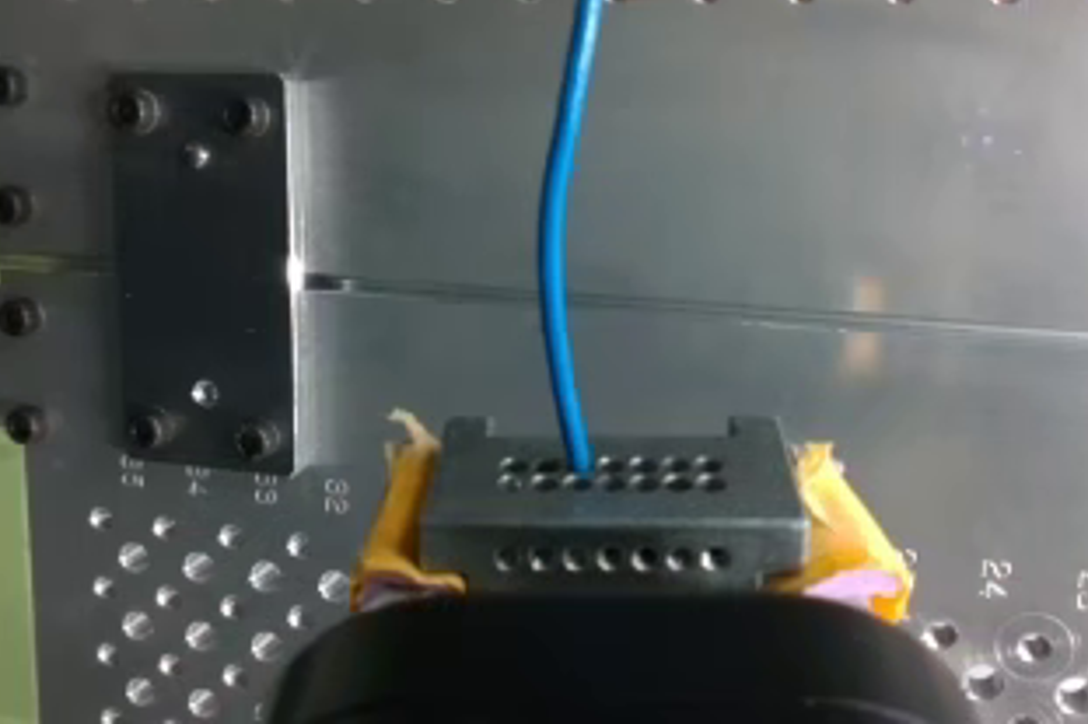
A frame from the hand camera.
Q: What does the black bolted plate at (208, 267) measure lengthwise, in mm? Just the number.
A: 98
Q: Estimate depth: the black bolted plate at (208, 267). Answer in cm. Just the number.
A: 26.4
